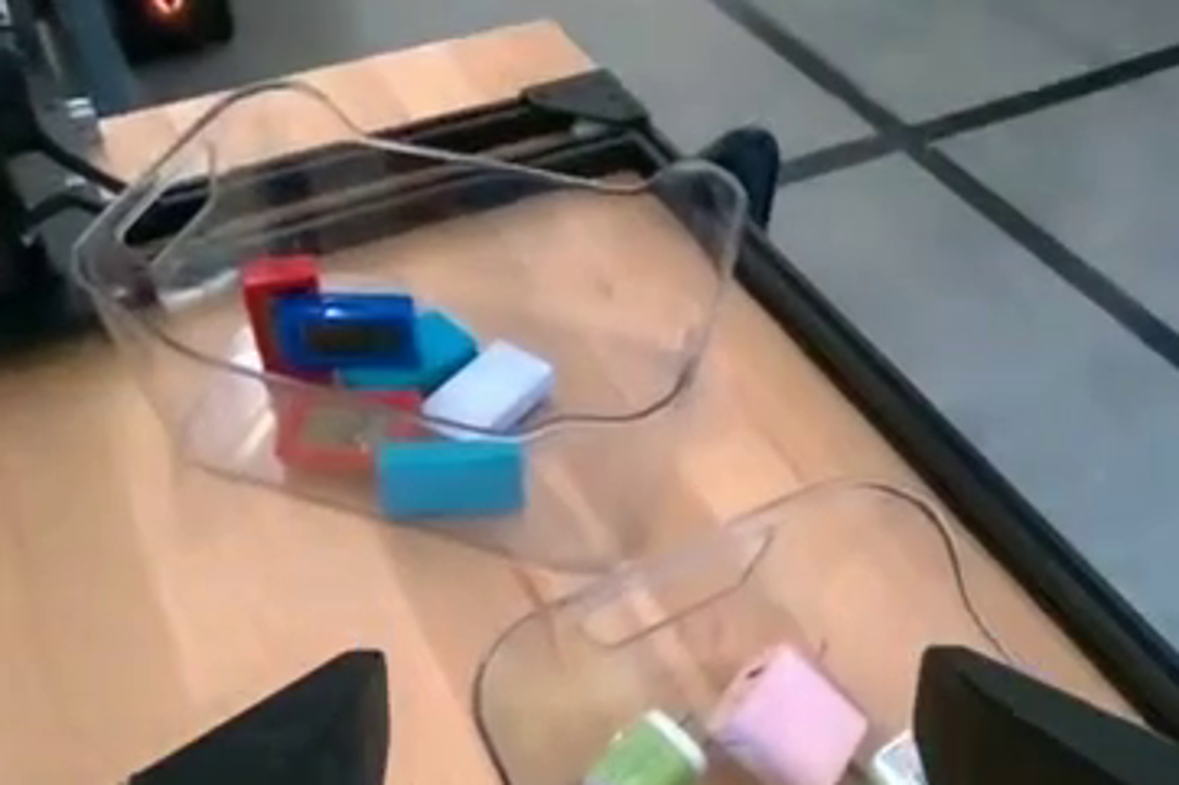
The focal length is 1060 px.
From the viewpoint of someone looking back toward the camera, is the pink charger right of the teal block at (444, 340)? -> no
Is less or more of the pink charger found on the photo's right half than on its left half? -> more
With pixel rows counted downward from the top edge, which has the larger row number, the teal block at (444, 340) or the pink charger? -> the pink charger
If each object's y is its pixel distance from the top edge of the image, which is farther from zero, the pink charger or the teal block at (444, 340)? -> the pink charger
